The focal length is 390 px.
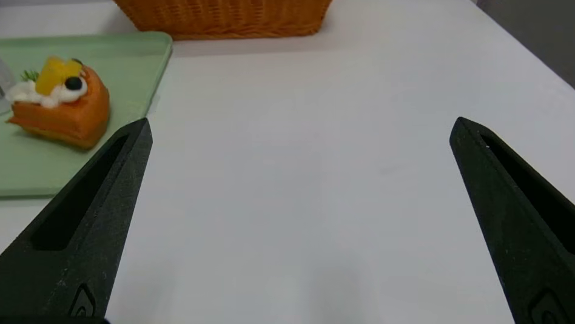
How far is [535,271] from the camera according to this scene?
8.1cm

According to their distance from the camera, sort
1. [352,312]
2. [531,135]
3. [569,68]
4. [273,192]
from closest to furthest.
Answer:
1. [352,312]
2. [273,192]
3. [531,135]
4. [569,68]

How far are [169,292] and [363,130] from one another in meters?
0.199

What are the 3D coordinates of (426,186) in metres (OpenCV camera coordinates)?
(0.098, 0.017, 0.286)

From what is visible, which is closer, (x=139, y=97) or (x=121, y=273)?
(x=121, y=273)

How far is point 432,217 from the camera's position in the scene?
264mm

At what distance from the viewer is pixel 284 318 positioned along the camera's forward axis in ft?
0.694

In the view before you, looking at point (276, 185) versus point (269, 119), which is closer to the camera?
point (276, 185)

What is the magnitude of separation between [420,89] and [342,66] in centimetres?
8.4

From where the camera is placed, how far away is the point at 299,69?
1.365ft

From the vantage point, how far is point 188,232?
25.4 cm

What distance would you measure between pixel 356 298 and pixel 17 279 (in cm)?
18.5

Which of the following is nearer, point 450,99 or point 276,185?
point 276,185

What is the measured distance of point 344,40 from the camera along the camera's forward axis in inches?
18.38

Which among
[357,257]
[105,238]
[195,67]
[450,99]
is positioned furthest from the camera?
[195,67]

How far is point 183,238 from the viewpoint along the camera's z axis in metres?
0.250

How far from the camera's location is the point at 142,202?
274 mm

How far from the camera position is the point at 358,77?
0.402m

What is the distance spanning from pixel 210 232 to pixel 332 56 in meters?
0.264

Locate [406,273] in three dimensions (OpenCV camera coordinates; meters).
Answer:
(0.068, 0.064, 0.233)

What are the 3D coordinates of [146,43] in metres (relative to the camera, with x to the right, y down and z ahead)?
(-0.171, -0.144, 0.463)

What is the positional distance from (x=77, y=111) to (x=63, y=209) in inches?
9.71
